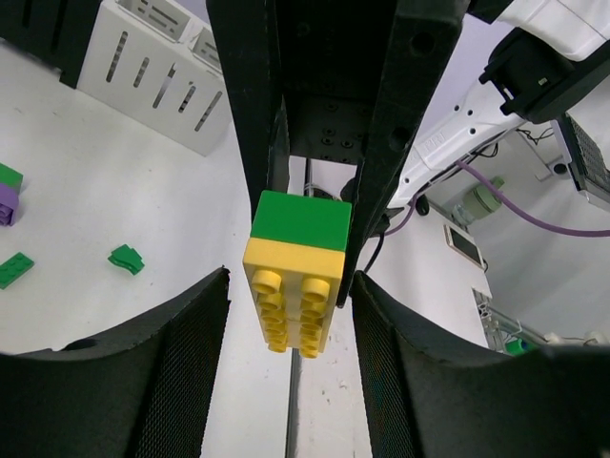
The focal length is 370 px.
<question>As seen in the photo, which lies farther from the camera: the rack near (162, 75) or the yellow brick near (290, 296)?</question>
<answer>rack</answer>
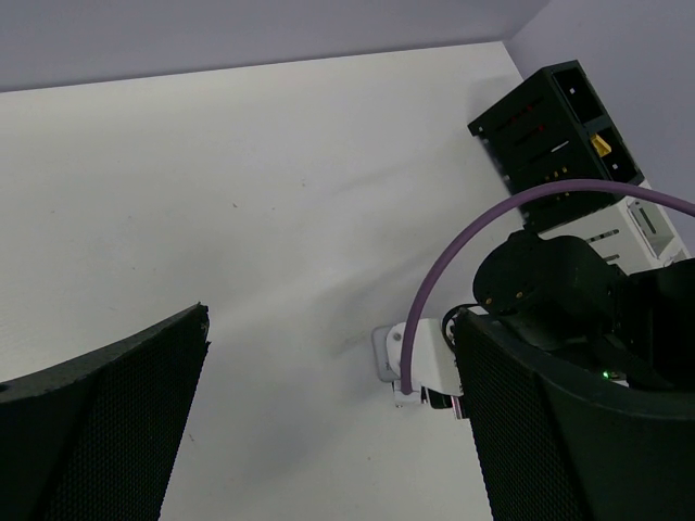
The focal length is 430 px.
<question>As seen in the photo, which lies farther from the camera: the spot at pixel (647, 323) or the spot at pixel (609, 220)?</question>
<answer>spot at pixel (609, 220)</answer>
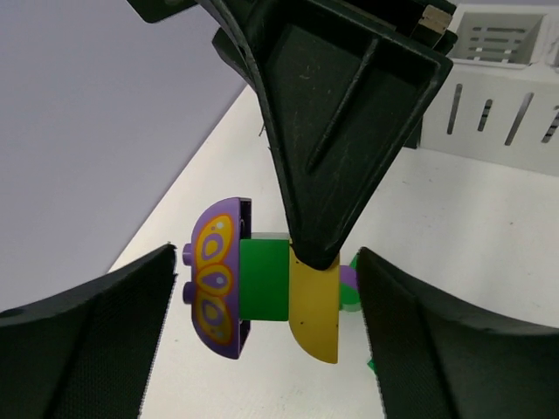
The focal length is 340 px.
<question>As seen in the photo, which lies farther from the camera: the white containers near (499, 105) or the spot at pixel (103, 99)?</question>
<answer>spot at pixel (103, 99)</answer>
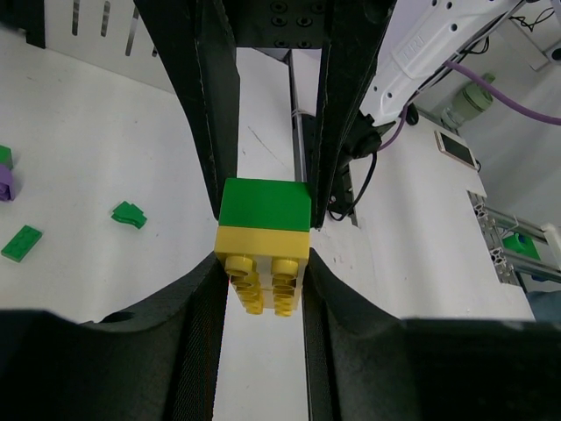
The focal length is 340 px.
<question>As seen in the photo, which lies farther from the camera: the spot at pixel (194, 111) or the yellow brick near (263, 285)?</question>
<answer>yellow brick near (263, 285)</answer>
